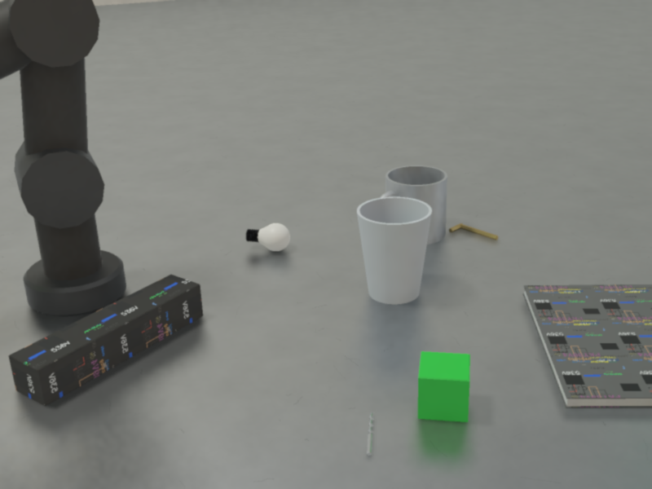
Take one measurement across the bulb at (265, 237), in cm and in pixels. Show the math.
Real size ≈ 5.8 cm
Edges: (245, 237), (289, 237)
Apparent size = 289 - 245 = 44 px
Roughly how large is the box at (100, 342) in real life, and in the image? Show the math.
Real size ≈ 21.0 cm
Edges: (15, 386), (200, 293)
Apparent size = sqrt((200 - 15)^2 + (386 - 293)^2) = 207 px
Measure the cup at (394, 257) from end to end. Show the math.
Real size ≈ 12.0 cm
Edges: (394, 197), (394, 303)
Apparent size = 303 - 197 = 106 px
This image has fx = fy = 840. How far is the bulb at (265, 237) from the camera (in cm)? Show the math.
Depth = focal length * real size / apparent size = 840 * 5.8 / 44 = 110.7 cm
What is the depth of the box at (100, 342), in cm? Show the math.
Depth = focal length * real size / apparent size = 840 * 21.0 / 207 = 85.2 cm
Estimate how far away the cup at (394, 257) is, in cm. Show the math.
Depth = focal length * real size / apparent size = 840 * 12.0 / 106 = 95.1 cm
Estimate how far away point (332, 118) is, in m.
1.632
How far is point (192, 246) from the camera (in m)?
1.093
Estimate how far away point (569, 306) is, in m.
0.891
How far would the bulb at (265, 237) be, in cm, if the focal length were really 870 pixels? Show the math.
Depth = focal length * real size / apparent size = 870 * 5.8 / 44 = 114.7 cm
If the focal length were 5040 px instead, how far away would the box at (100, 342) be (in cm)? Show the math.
Depth = focal length * real size / apparent size = 5040 * 21.0 / 207 = 511.3 cm
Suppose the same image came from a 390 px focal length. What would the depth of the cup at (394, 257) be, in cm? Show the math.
Depth = focal length * real size / apparent size = 390 * 12.0 / 106 = 44.2 cm
